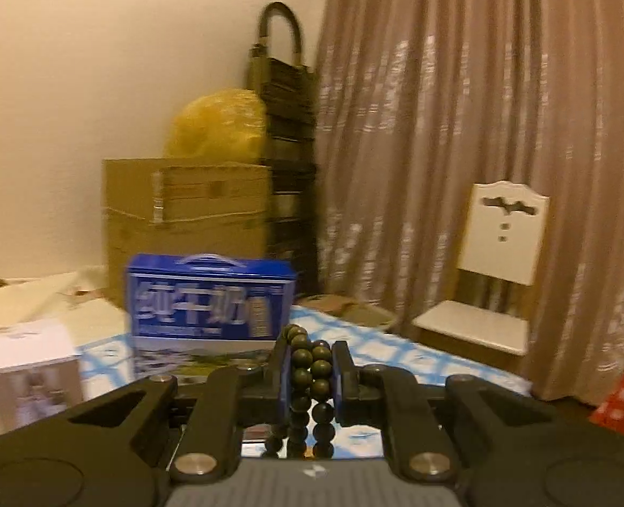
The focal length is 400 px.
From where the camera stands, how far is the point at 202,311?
511mm

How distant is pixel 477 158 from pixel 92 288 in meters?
1.609

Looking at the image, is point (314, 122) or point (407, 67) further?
point (314, 122)

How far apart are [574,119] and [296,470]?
6.012 ft

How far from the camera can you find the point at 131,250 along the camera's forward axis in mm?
937

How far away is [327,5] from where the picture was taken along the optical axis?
1928 millimetres

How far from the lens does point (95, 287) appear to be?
1.116m

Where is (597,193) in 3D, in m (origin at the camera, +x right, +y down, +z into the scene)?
(1.198, -0.250, 1.353)

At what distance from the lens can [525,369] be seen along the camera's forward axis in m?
1.593

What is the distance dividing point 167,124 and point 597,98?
70.10 inches

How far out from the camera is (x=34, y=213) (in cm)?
102.2

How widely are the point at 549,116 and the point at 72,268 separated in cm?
195.0

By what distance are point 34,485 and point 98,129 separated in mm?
1372

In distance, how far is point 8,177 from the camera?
0.923m

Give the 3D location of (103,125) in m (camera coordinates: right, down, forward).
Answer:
(-0.701, -0.428, 1.164)

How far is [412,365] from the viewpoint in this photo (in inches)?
34.90

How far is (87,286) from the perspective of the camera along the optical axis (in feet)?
3.618

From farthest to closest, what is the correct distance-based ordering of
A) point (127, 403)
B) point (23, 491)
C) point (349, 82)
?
point (349, 82)
point (127, 403)
point (23, 491)

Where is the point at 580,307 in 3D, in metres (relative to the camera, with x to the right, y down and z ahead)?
(1.156, 0.233, 1.428)

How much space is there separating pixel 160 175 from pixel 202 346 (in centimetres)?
47.4

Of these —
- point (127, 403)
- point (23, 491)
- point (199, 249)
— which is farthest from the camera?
point (199, 249)

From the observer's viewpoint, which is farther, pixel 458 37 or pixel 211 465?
pixel 458 37

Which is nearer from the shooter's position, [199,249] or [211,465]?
[211,465]
